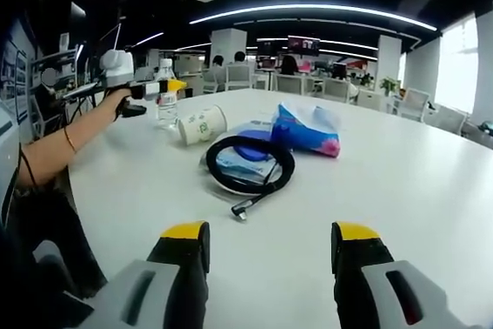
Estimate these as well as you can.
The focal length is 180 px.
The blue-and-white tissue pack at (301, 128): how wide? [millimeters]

The blue-and-white tissue pack at (301, 128) has a width of 87 millimeters.

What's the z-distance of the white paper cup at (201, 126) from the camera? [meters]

The distance between the lens and the white paper cup at (201, 126) is 0.351 meters.

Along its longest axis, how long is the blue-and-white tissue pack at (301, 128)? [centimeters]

The object referred to as the blue-and-white tissue pack at (301, 128) is roughly 12.6 centimeters long.

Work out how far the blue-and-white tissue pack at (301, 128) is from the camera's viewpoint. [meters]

From the viewpoint of this photo, the blue-and-white tissue pack at (301, 128) is 0.342 meters away.

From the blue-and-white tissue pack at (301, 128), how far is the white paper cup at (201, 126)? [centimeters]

The distance of the blue-and-white tissue pack at (301, 128) from the white paper cup at (201, 126) is about 19.6 centimeters.

